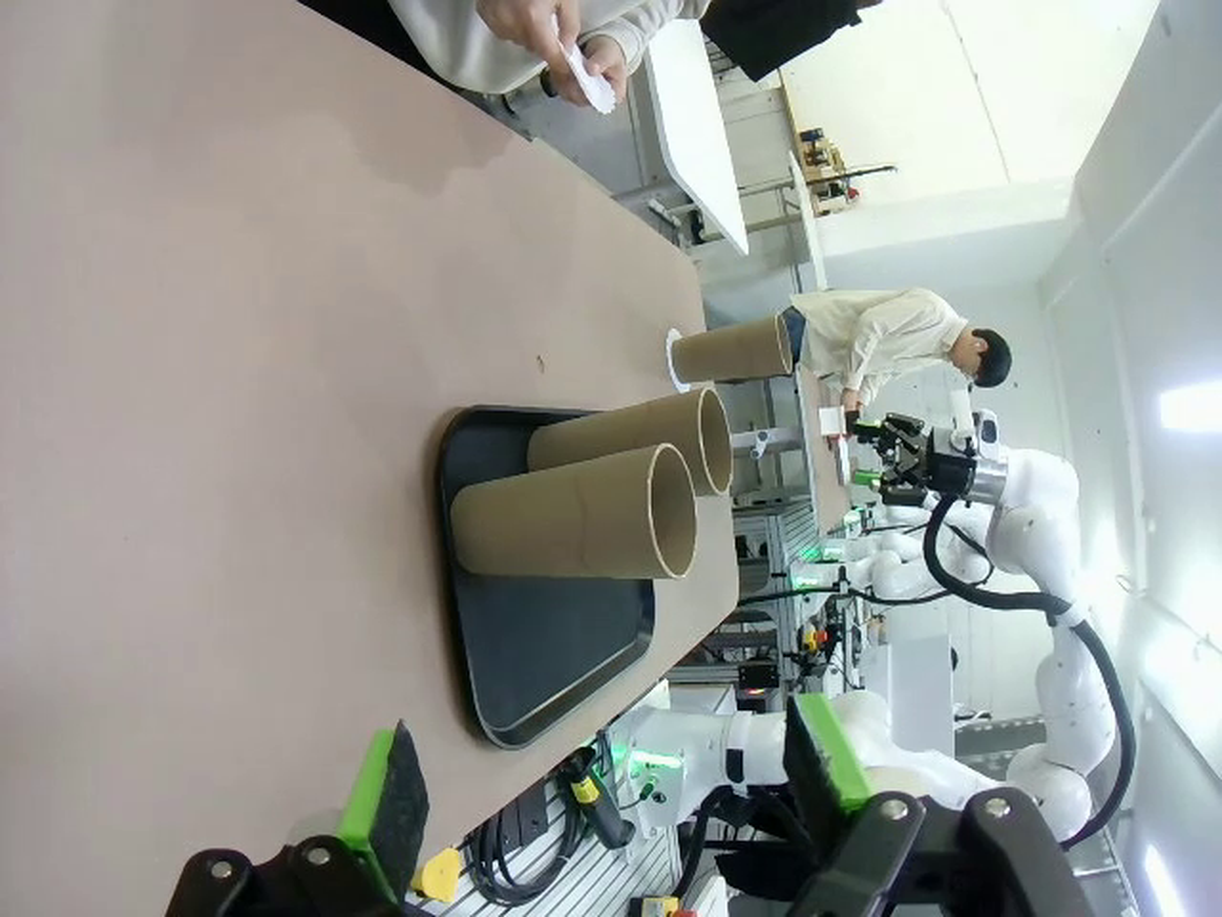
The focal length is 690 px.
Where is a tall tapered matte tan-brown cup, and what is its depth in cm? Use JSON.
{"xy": [613, 516], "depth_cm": 41.0}
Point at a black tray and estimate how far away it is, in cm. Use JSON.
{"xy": [541, 640], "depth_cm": 57.0}
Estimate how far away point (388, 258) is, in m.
0.447
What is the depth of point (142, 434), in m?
0.274
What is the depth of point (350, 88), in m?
0.417
